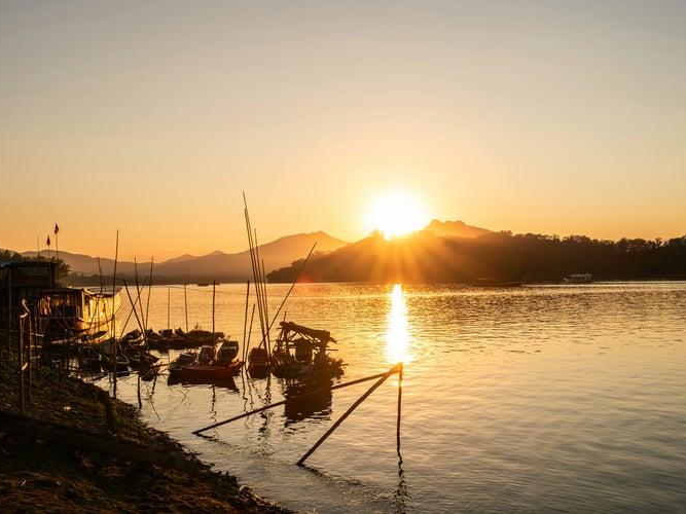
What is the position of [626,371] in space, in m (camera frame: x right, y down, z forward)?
(27.08, 10.95, 51.94)

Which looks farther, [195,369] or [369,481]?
[195,369]

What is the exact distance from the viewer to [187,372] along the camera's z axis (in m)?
52.8

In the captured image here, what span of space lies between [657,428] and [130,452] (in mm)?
29926

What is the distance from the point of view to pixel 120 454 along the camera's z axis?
18.7 metres

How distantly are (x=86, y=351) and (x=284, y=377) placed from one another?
85.9 ft

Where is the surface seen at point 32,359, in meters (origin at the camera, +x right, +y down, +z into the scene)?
(-21.60, 7.13, 38.72)

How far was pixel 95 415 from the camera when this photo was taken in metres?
29.0

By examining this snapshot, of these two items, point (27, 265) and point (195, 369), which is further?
point (27, 265)

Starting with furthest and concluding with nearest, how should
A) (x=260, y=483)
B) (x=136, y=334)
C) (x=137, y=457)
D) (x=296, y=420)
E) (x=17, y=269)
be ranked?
(x=136, y=334), (x=17, y=269), (x=296, y=420), (x=260, y=483), (x=137, y=457)

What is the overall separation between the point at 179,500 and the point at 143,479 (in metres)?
1.66

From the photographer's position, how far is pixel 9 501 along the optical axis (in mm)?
14264

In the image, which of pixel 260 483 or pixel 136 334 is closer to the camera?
pixel 260 483

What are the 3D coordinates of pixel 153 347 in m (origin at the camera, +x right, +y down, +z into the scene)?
(-26.55, 12.81, 77.79)

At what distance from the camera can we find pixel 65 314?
203 feet

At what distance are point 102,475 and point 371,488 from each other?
11302mm

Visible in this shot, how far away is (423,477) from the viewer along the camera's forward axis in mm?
25506

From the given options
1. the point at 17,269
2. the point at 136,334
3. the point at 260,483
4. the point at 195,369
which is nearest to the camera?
the point at 260,483

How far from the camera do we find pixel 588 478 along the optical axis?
24811 mm

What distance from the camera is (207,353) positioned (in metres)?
58.2

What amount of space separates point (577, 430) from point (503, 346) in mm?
40280

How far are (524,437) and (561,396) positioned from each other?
13.0m

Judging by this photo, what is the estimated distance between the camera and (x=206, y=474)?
2403cm
